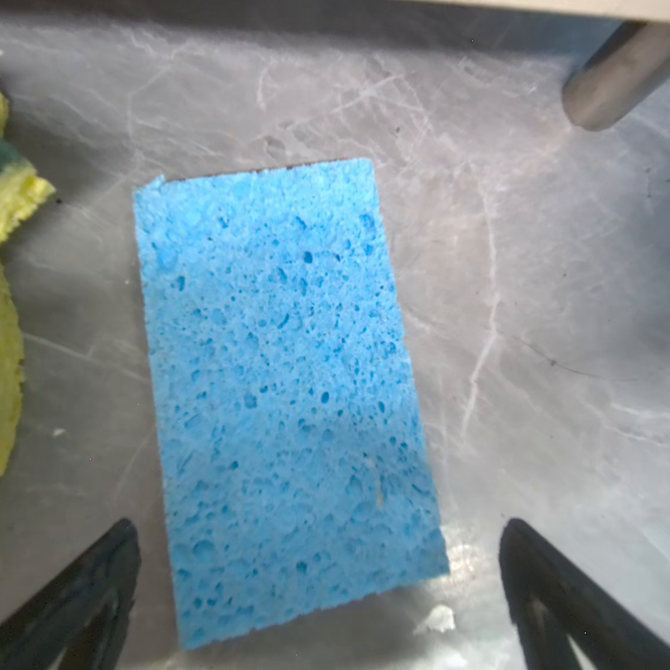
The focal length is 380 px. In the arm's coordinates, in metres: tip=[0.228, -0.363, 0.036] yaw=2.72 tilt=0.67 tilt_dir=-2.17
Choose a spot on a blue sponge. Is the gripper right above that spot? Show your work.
Blue sponge: at (302, 508)
Going straight down, the gripper lands at: (311, 528)
Error right in the image ≈ -0.003 m
Error up in the image ≈ 0.004 m
Image right, in the arm's axes = (cos(yaw), sin(yaw)) = (cos(2.72), sin(2.72)) = (-0.912, 0.409)
Image up, in the arm's axes = (-sin(yaw), cos(yaw)) = (-0.409, -0.912)
Move = error right * image right + error up * image up = -0.003 * (-0.912, 0.409) + 0.004 * (-0.409, -0.912) = (0.001, -0.005) m
New position = tip + move = (0.228, -0.363) + (0.001, -0.005) = (0.229, -0.368) m
Length of the move = sqrt(0.001^2 + (-0.005)^2) = 0.005 m
Lined up (within 0.02 m)? 0.005 < 0.02, so yes
